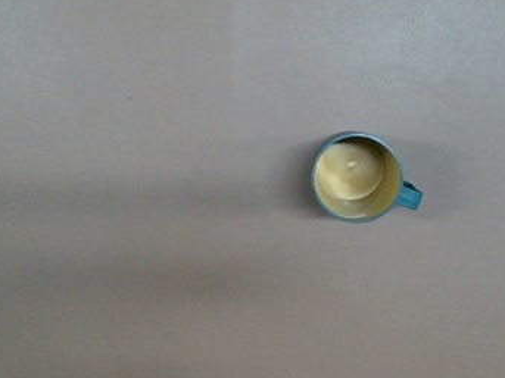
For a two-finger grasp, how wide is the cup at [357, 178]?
9.3 centimetres
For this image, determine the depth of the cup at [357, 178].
61.3 centimetres
